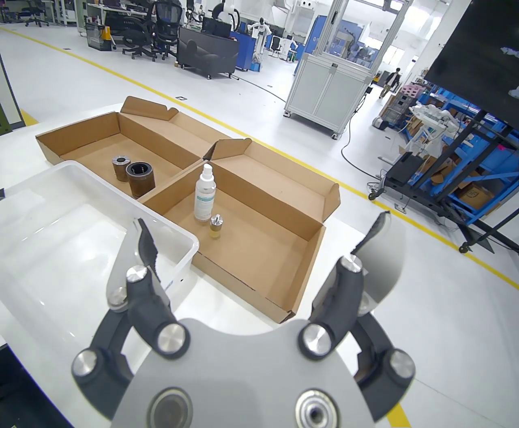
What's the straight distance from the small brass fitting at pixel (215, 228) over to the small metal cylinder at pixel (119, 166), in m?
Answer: Best guess: 0.262 meters.
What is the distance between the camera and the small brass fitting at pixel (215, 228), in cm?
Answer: It's about 39.5 centimeters away.
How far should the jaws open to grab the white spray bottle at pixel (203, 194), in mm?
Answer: roughly 40 millimeters
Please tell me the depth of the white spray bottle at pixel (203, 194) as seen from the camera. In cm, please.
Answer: Approximately 37.8 centimeters.
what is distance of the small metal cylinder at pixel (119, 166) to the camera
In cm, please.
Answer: Roughly 42.8 centimeters from the viewpoint.
